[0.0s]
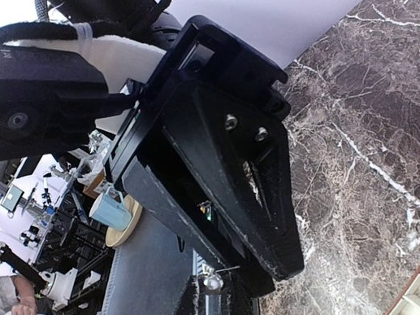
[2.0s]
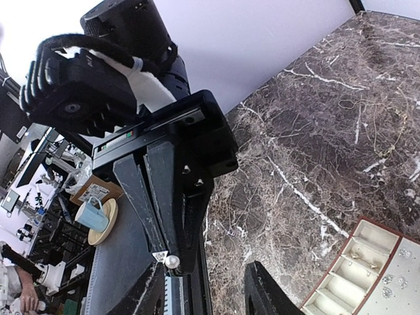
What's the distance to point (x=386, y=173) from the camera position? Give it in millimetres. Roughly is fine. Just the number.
238
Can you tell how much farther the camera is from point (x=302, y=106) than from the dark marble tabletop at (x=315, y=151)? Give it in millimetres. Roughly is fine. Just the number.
87
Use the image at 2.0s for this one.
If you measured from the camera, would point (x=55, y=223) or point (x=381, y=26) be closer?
point (x=381, y=26)
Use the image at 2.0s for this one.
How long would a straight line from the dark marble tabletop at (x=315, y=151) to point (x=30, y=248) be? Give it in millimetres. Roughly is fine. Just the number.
3309
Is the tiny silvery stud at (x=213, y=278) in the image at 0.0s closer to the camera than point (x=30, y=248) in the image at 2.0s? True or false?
true
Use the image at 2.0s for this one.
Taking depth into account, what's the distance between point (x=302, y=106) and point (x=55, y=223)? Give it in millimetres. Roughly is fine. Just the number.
3390
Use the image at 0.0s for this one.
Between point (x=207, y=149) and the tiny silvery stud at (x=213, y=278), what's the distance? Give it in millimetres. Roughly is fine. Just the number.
45
